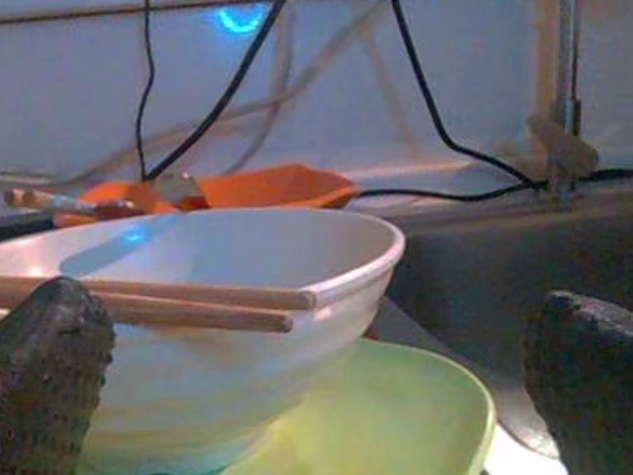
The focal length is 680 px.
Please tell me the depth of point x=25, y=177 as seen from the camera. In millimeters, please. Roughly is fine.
567 mm
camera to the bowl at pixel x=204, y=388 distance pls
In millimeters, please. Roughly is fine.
160 mm
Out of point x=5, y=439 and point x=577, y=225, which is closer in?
point x=5, y=439
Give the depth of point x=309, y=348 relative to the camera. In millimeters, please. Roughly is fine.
168 mm
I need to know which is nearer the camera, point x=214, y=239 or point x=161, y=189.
point x=214, y=239
